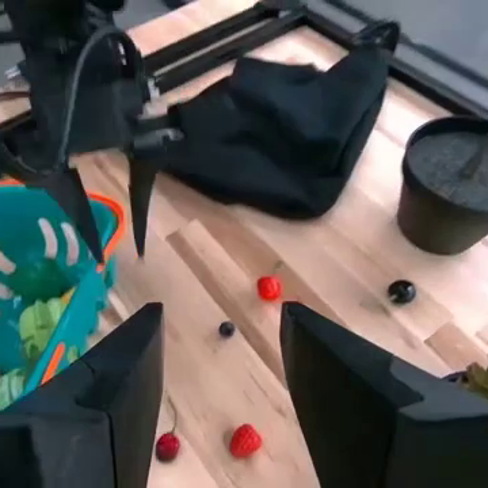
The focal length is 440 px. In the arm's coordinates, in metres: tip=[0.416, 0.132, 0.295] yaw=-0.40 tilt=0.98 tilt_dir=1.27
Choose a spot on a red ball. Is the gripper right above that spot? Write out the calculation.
Red ball: pixel (167, 442)
Spot straight below the gripper: (249, 480)
Offset right in the image ≈ -0.066 m
Offset up in the image ≈ 0.028 m
Image right, in the arm's axes = (cos(yaw), sin(yaw)) = (cos(-0.40), sin(-0.40)) = (0.921, -0.389)
Image up, in the arm's axes = (-sin(yaw), cos(yaw)) = (0.389, 0.921)
Move = offset right * image right + offset up * image up = -0.066 * (0.921, -0.389) + 0.028 * (0.389, 0.921) = (-0.050, 0.051) m
Target = tip + move = (0.416, 0.132) + (-0.050, 0.051) = (0.366, 0.183) m
Distance to move = sqrt((-0.050)^2 + 0.051^2) = 0.071 m
Lined up (within 0.02 m)? 0.071 >= 0.02, so no
